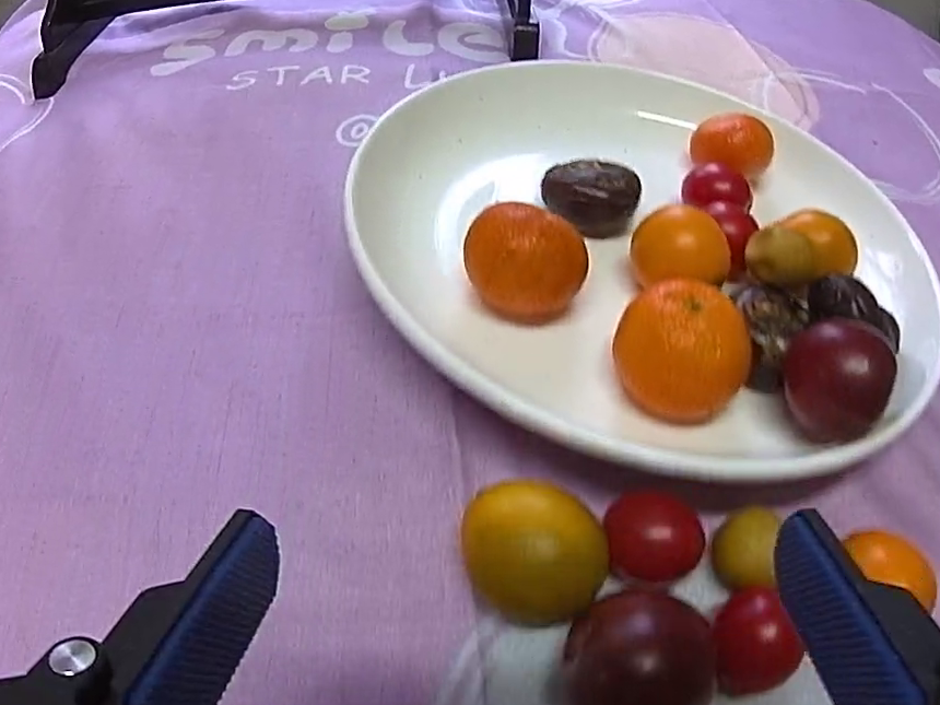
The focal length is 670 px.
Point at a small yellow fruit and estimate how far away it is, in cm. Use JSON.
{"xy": [745, 547], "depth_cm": 17.7}
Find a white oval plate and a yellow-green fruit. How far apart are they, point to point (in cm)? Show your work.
White oval plate: pixel (426, 167), depth: about 28.7 cm
Yellow-green fruit: pixel (532, 550), depth: about 16.2 cm
Gap in the image plane: about 13.6 cm
Depth gap = 28.7 - 16.2 = 12.5 cm
Total distance = sqrt(gap in the image plane^2 + depth gap^2) = sqrt(13.6^2 + 12.5^2) = 18.5 cm
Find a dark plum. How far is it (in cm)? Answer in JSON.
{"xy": [639, 665], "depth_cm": 14.1}
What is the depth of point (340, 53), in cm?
37.5
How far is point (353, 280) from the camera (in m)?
0.257
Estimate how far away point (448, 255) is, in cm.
26.3
